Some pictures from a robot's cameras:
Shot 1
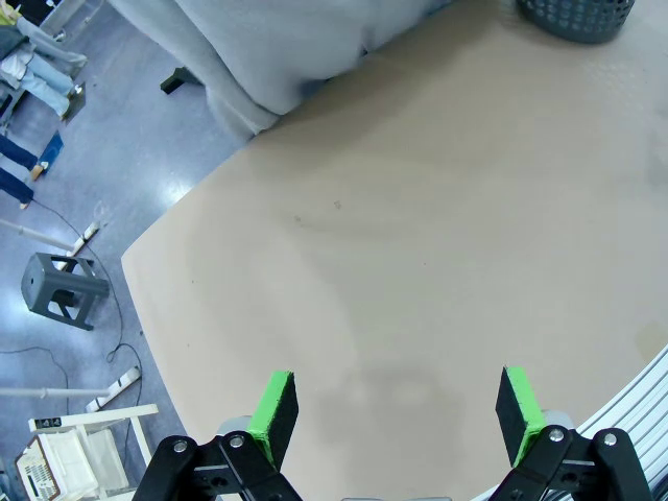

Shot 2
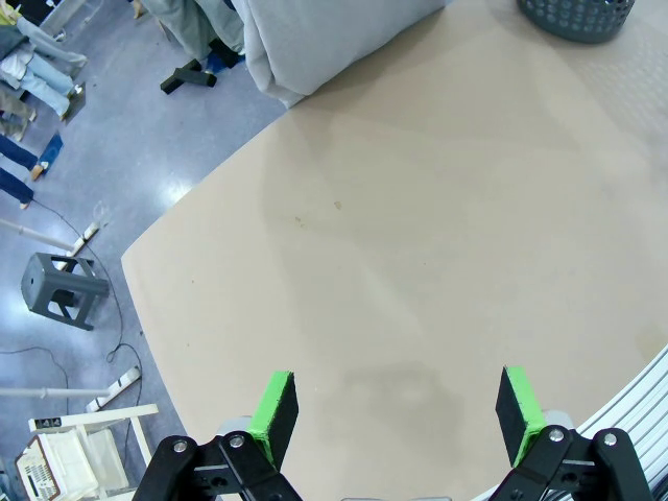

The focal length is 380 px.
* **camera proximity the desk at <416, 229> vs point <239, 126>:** The desk at <416, 229>
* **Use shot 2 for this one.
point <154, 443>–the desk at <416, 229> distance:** 170.9 cm
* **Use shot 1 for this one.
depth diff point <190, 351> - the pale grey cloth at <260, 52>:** 10.3 cm
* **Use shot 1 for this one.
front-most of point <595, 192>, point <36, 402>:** Point <595, 192>
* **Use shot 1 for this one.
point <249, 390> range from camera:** 47.7 cm
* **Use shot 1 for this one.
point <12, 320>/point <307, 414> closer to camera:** Point <307, 414>
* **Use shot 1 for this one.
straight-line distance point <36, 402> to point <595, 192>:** 302.9 cm
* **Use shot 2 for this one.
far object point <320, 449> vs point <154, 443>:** Point <154, 443>
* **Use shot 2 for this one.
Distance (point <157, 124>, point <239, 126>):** 63.2 cm
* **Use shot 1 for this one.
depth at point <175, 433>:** 149.1 cm
